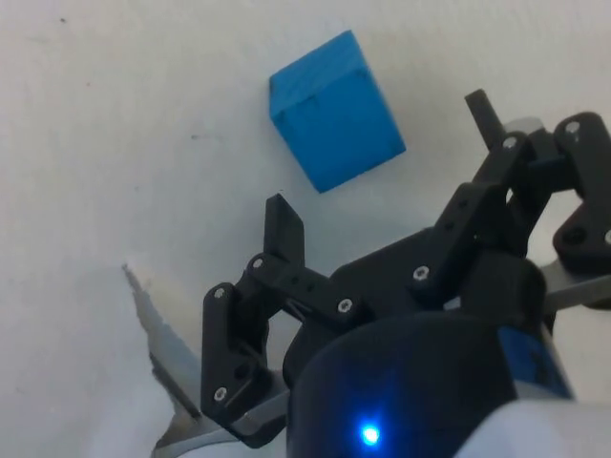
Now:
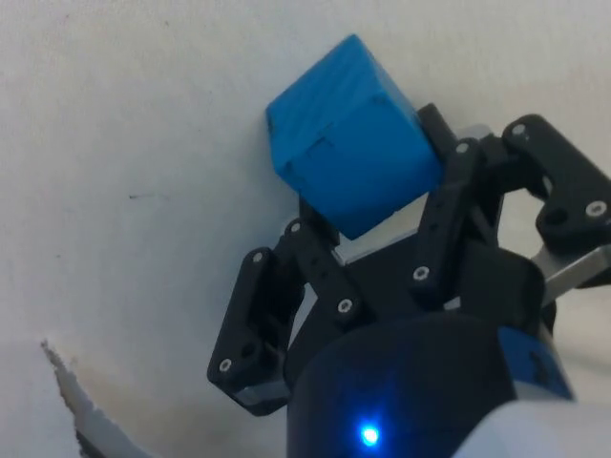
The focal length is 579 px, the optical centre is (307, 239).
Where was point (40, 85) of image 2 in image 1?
[124, 41]
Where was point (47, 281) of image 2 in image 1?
[127, 210]
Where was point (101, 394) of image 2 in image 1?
[169, 313]
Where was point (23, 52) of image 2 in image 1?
[111, 14]
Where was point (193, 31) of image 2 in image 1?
out of view
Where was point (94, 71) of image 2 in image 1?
[165, 29]
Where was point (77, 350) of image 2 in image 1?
[151, 274]
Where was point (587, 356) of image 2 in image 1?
out of view
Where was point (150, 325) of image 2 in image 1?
[209, 255]
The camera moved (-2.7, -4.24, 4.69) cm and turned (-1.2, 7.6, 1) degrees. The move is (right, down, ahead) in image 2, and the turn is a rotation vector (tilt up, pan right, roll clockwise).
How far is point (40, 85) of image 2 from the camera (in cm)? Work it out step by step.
Same point in image 1: (124, 41)
Lens distortion: small
Corrected for the turn = (124, 41) rotated by (1.2, -7.6, -1) degrees = (30, 20)
Disparity in y = 20 - 85 = -65 px
Pixels from centre = 20 - 239 = -219 px
Depth = (focal length * move down - pixels from centre * move ahead) / disparity = (579 * (-4.24) - (-219) * 4.69) / (-65) = (-2454.96 - (-1027.11)) / (-65) = -1427.85 / (-65) = 22.0 cm
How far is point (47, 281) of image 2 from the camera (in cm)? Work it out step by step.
Same point in image 1: (127, 210)
Lens distortion: small
Corrected for the turn = (127, 210) rotated by (1.2, -7.6, -1) degrees = (38, 200)
Disparity in y = 200 - 281 = -81 px
Pixels from centre = 200 - 239 = -39 px
Depth = (focal length * move down - pixels from centre * move ahead) / disparity = (579 * (-4.24) - (-39) * 4.69) / (-81) = (-2454.96 - (-182.91)) / (-81) = -2272.05 / (-81) = 28.1 cm
